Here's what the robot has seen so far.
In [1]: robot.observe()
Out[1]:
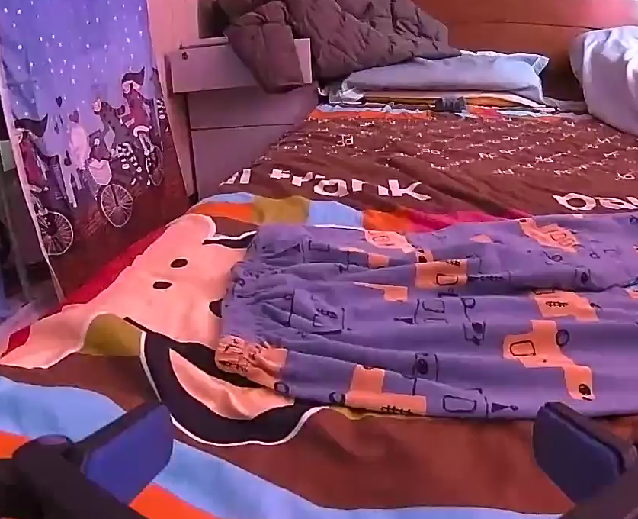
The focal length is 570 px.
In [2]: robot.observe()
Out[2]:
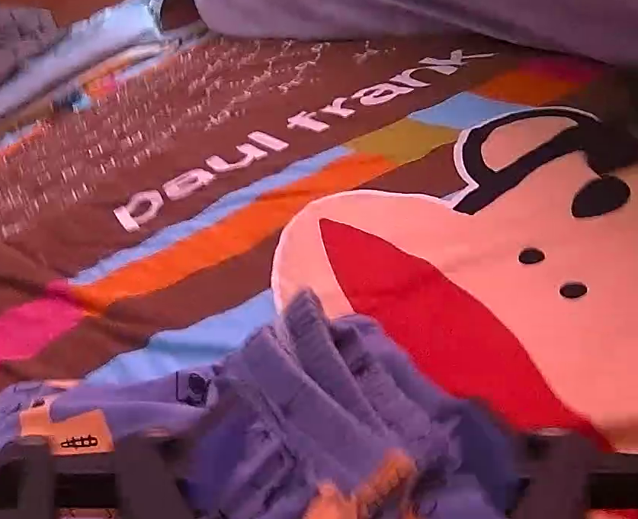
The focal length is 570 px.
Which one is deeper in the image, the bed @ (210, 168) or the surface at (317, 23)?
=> The surface at (317, 23).
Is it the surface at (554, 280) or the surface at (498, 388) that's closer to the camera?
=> The surface at (498, 388).
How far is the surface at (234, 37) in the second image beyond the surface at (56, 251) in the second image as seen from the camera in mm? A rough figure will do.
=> 549 millimeters.
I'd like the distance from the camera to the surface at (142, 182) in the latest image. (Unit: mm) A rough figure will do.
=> 582 millimeters.
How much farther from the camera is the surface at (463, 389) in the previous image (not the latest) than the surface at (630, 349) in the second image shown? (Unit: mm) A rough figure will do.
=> 76 millimeters.
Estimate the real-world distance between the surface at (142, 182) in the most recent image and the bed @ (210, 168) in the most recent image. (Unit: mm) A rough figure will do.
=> 92 millimeters.
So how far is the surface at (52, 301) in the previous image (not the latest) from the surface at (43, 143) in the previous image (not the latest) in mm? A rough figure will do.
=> 325 millimeters.
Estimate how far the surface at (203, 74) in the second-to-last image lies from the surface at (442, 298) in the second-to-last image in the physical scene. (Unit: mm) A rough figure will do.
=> 1372 millimeters.
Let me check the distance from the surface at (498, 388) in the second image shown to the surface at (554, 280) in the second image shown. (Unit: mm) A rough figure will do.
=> 74 millimeters.
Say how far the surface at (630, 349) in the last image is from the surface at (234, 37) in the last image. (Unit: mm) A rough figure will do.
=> 1027 millimeters.
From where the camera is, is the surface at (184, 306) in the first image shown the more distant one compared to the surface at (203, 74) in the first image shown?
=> Nope.
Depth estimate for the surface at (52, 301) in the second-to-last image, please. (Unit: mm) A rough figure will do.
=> 1052 millimeters.
